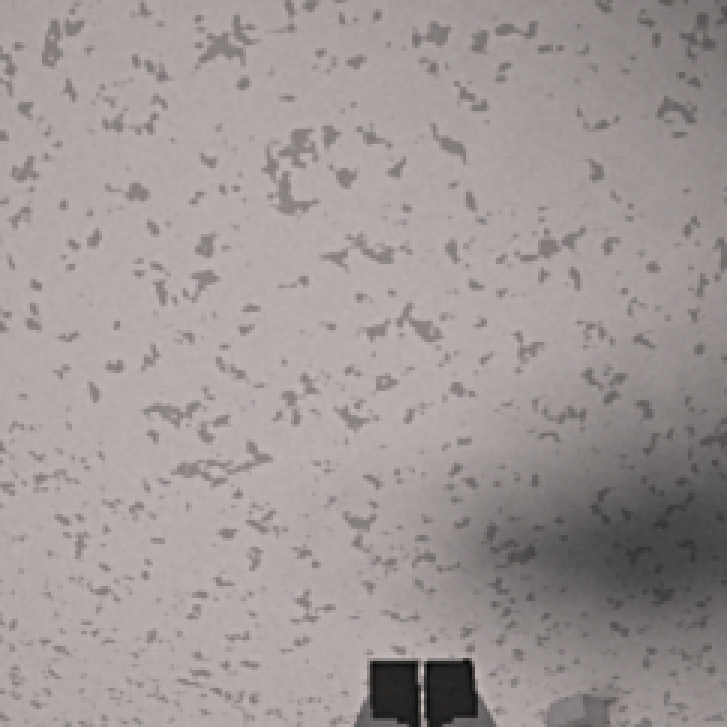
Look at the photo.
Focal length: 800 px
What's the distance to the nut at (572, 713) from the camera position (m)? Tell me briefly. Close to 0.197 meters.
In this picture, how far from the camera is the point at (491, 109) (m)? Tell me briefly. The camera is 0.127 meters from the point at (491, 109).
Is the point at (515, 428) nearer to the point the photo was taken from than the point at (76, 611)? (Y/N) Y
Compute the depth of the point at (286, 133) in camera coordinates. (in m) Tell me briefly. The camera is 0.129 meters from the point at (286, 133).
